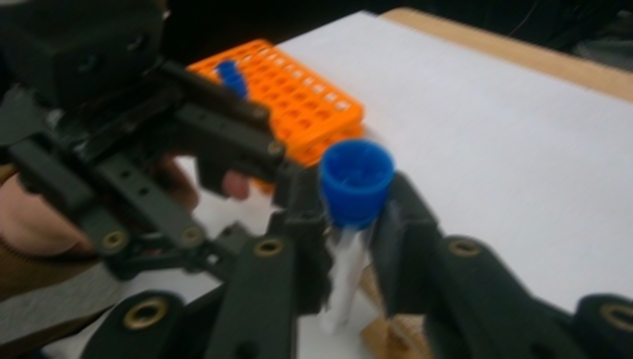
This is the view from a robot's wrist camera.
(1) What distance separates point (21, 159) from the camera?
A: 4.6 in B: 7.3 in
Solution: A
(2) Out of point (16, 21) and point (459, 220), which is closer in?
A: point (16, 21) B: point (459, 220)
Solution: A
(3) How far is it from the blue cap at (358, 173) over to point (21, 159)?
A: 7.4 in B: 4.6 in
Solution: B
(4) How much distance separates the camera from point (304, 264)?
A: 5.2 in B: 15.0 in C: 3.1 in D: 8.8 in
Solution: C
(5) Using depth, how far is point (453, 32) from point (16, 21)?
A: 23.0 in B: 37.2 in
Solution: A
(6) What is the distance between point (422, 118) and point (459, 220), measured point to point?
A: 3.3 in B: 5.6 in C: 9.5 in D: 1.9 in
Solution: B
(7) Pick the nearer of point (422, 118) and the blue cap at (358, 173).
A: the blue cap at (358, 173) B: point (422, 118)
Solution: A
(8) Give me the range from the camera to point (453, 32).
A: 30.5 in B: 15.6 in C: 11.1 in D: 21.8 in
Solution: D
